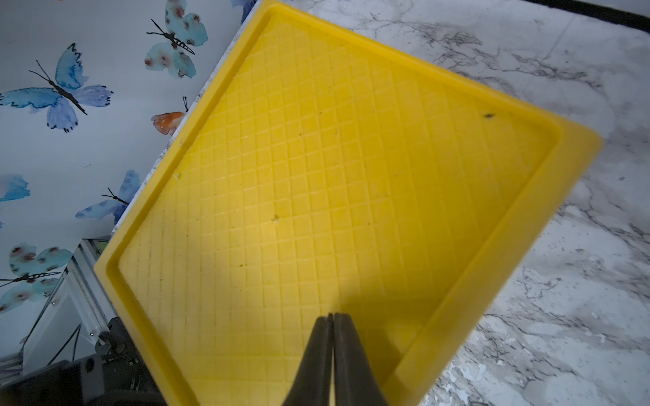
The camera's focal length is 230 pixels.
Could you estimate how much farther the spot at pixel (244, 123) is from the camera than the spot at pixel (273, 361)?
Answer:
approx. 28 millimeters
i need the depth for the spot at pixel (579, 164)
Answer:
approx. 79 millimeters
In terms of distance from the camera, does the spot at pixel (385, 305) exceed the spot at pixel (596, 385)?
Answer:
no
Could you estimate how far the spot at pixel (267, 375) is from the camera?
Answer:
approx. 106 millimeters
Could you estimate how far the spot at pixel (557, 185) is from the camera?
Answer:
approx. 80 millimeters
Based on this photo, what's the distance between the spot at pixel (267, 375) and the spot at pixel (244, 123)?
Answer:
approx. 123 millimeters
